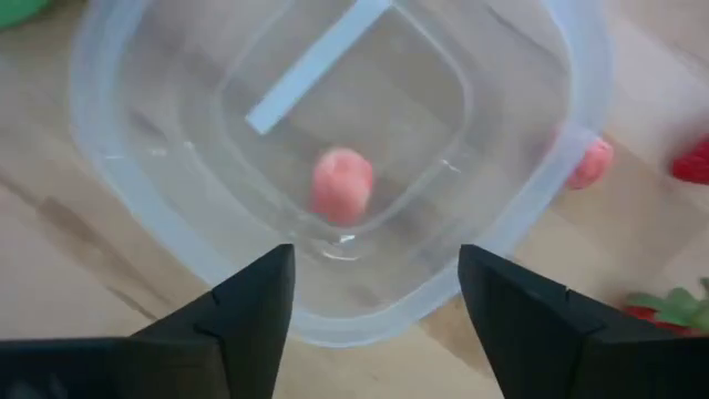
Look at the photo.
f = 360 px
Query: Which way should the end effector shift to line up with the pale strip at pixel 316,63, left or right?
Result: left
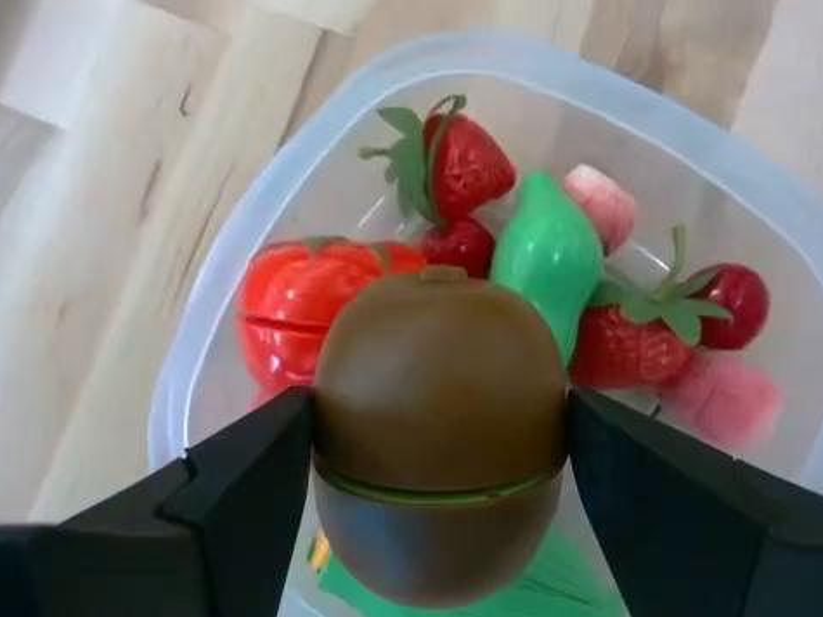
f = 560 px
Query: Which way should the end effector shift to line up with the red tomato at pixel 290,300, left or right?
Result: left
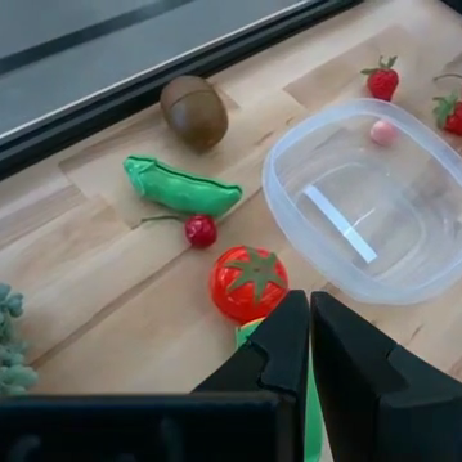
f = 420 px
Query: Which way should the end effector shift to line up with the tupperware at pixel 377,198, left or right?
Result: right
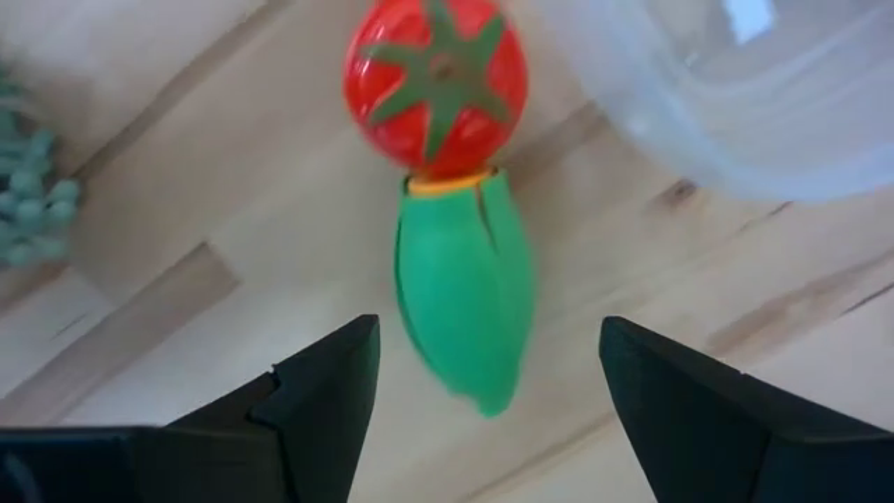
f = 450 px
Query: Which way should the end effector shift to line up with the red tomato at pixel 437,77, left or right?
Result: left
